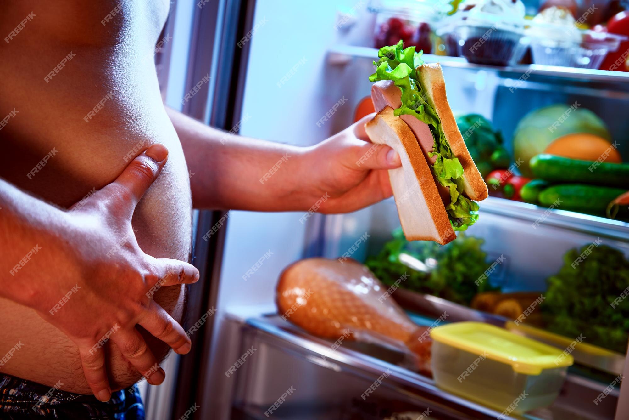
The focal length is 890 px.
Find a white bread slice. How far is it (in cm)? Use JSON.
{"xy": [411, 181], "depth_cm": 74.2}
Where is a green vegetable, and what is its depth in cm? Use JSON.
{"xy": [425, 113], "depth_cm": 70.7}
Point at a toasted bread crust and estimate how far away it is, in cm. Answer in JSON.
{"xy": [452, 128], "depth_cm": 70.3}
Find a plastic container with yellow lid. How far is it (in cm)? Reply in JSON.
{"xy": [497, 366], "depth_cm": 95.3}
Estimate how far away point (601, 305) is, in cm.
101.7
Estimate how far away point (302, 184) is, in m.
0.86
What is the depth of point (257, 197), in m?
0.88
